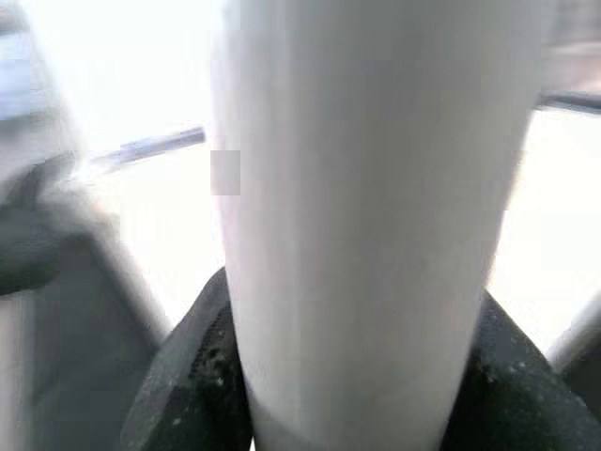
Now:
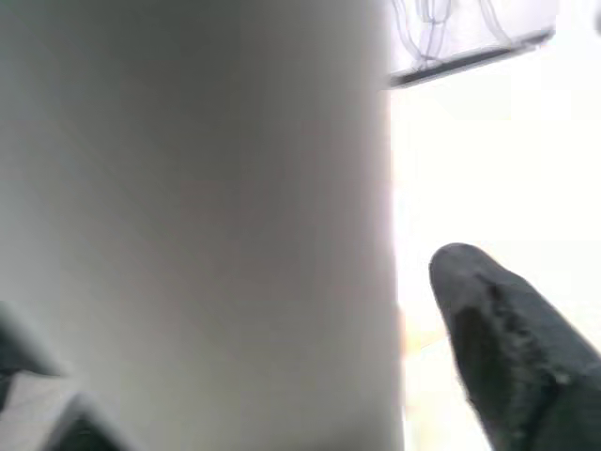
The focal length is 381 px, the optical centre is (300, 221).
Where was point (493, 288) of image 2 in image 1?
on the gripper
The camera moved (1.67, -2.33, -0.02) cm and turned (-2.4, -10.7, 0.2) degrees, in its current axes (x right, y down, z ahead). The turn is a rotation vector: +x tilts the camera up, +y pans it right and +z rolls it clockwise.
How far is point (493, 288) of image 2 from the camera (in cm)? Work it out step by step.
Match in image 1: it moves with the camera, so can't triangulate
Depth ≈ 6.8 cm
